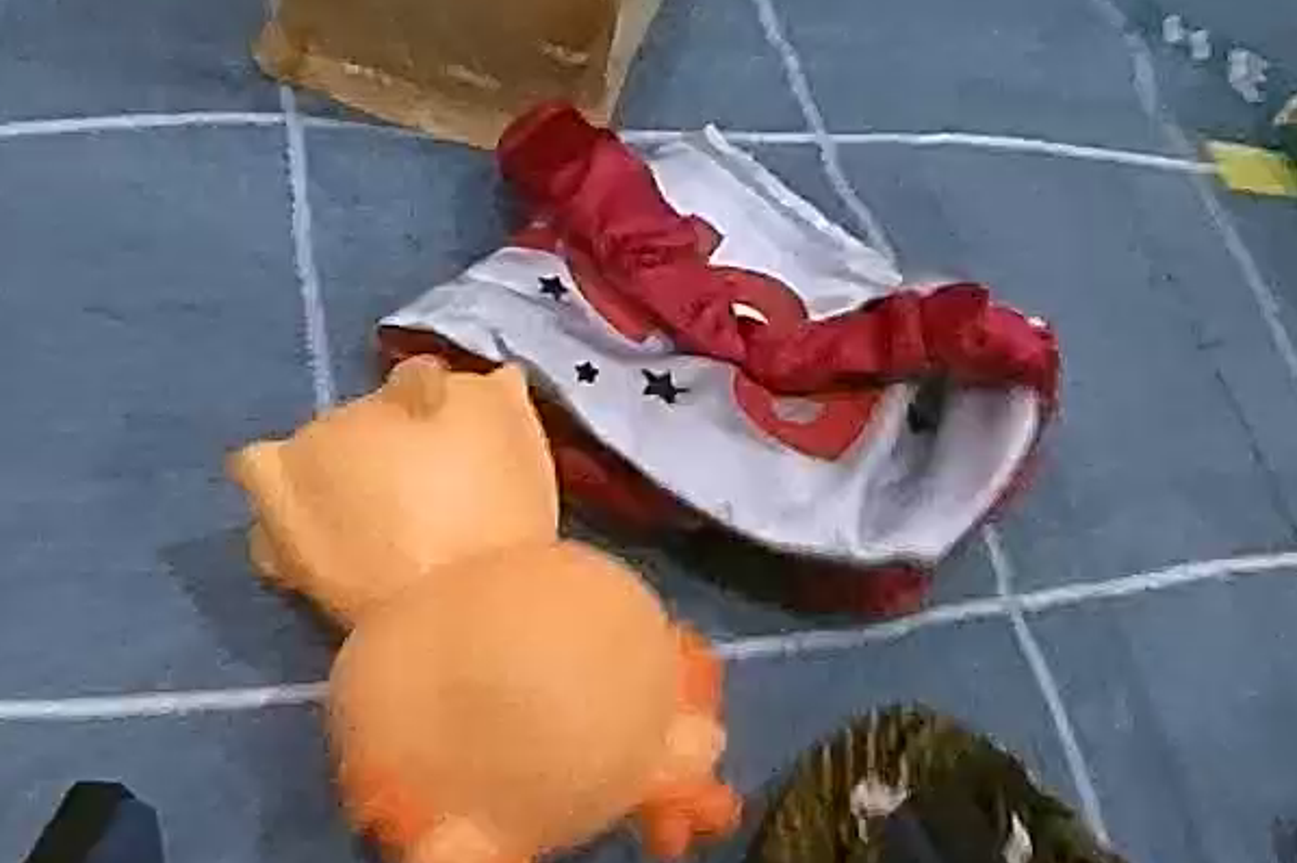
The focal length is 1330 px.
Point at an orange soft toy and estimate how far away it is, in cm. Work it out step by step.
Pixel: (519, 703)
Endpoints: (349, 402), (588, 840)
Apparent size = sqrt((588 - 349)**2 + (840 - 402)**2) = 499 px
Physical size ~ 7.1 cm
Depth = focal length * physical size / apparent size = 1330 * 7.1 / 499 = 18.9 cm
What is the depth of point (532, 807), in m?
0.174
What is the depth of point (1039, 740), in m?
0.230
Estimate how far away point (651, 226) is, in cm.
24.0
